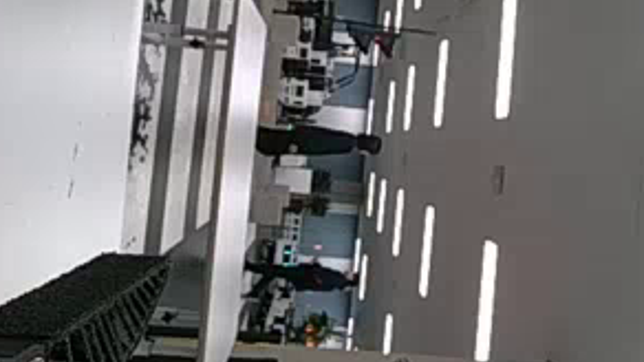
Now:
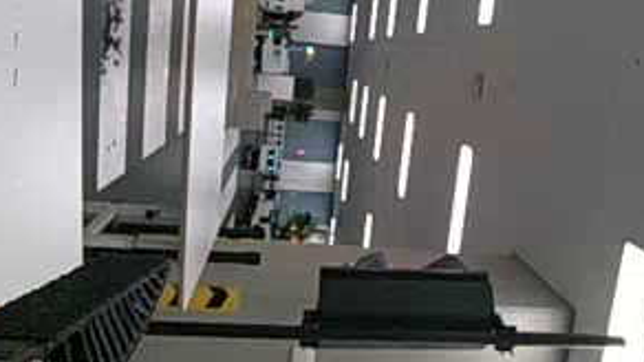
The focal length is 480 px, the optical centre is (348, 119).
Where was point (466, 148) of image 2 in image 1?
[490, 245]
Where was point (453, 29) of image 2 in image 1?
[470, 123]
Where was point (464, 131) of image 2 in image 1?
[487, 226]
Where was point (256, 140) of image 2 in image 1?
[273, 234]
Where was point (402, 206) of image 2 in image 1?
[424, 306]
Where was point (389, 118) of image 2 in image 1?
[408, 211]
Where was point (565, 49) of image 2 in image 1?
[586, 142]
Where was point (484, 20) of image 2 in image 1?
[501, 114]
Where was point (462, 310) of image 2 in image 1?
out of view
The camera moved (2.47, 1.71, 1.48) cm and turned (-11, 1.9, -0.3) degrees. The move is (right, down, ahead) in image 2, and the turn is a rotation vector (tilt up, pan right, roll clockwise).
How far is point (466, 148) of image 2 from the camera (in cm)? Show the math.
Match in image 1: (490, 245)
Lens distortion: small
Without the rotation = (490, 245) rotated by (11, -1.9, 0.3) degrees = (468, 150)
Shift in x = 468 - 466 = 2 px, too small to triangulate
Depth ≈ 464.0 cm
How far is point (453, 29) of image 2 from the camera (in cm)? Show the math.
Match in image 1: (470, 123)
Lens distortion: small
Without the rotation = (470, 123) rotated by (11, -1.9, 0.3) degrees = (455, 31)
Shift in x = 455 - 453 = 2 px, too small to triangulate
Depth ≈ 547.9 cm
